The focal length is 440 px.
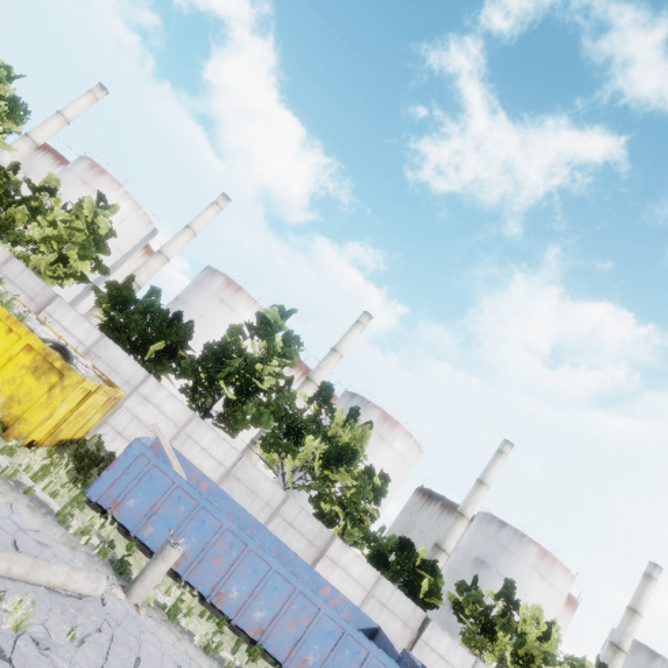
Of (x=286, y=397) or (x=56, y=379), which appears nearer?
(x=56, y=379)

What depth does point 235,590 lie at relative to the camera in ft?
43.3

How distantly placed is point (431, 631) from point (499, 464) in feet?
130

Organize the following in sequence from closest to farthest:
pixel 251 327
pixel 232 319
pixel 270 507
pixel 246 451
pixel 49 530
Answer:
pixel 49 530 < pixel 270 507 < pixel 251 327 < pixel 246 451 < pixel 232 319

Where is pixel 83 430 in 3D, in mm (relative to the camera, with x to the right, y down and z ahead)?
(-9793, 3757, 16844)

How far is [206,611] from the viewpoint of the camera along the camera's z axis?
1228 cm

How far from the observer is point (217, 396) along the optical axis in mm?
23953

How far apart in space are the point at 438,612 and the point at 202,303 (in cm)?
4698

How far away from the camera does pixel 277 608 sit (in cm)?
1334

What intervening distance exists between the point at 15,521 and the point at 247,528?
9588 mm

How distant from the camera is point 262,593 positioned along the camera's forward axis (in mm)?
13338

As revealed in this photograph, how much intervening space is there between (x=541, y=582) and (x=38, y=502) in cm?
5805

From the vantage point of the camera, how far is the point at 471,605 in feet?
86.5

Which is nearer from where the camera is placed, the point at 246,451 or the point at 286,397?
the point at 286,397

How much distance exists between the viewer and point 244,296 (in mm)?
52626

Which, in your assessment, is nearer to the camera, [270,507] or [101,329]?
[270,507]

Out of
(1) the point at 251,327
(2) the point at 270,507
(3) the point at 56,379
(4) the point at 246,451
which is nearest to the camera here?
(3) the point at 56,379

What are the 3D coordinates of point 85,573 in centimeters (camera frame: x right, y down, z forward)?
(-509, 488, 885)

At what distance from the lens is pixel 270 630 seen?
1313 cm

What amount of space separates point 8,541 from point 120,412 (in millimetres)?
11902

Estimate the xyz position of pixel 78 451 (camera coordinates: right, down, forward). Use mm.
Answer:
(-9675, 4455, 16294)

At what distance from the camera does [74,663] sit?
7.15 meters

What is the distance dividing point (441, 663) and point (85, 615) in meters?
18.2
